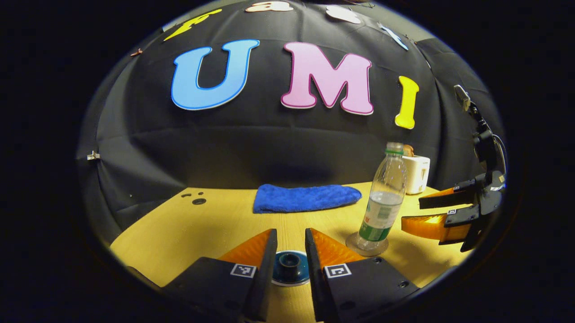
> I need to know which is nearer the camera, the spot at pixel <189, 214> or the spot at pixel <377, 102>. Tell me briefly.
The spot at pixel <189, 214> sits closer.
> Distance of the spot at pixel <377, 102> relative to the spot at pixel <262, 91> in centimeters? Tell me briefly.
Best guess: 41.0 cm.
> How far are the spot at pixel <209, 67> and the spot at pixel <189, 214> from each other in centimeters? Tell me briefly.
Just about 52.9 cm.
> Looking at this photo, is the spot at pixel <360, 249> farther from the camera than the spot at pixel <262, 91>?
No
